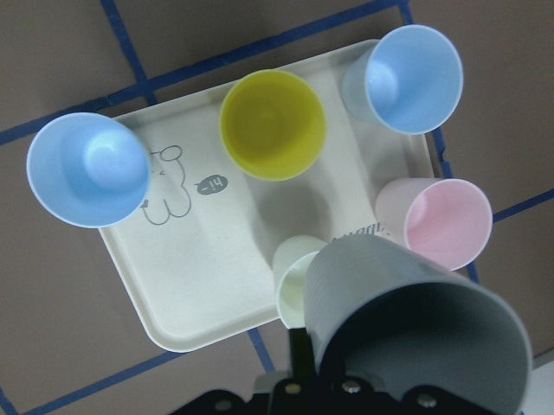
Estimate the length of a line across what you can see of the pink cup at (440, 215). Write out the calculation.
Real size ≈ 9.8 cm
Edge pixels: (383, 187), (487, 239)
Size in pixels = √((487 − 383)² + (239 − 187)²) = 116 px
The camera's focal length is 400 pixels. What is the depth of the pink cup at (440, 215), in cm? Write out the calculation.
Distance = focal length × real size ÷ size in pixels = 400 × 9.8 ÷ 116 = 33.8 cm
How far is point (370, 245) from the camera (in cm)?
18.8
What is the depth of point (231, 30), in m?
0.338
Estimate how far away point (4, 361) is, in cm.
36.0
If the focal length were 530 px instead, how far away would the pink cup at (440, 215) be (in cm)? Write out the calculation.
Distance = focal length × real size ÷ size in pixels = 530 × 9.8 ÷ 116 = 44.8 cm
